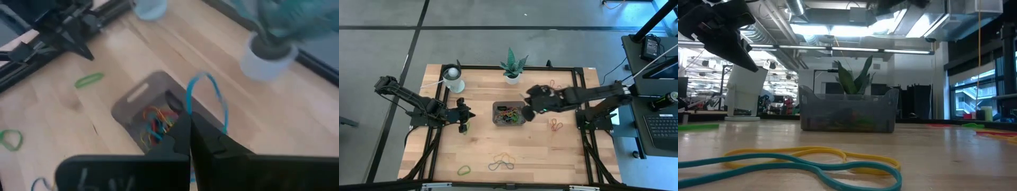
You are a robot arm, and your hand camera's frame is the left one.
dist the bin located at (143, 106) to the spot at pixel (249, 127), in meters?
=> Roughly 0.242 meters in a straight line.
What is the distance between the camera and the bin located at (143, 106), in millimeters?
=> 410 millimeters from the camera.
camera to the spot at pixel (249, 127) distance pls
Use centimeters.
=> It's 36.7 centimeters away.
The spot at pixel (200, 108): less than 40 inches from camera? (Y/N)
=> Y
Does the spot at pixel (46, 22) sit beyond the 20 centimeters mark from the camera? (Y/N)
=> Y
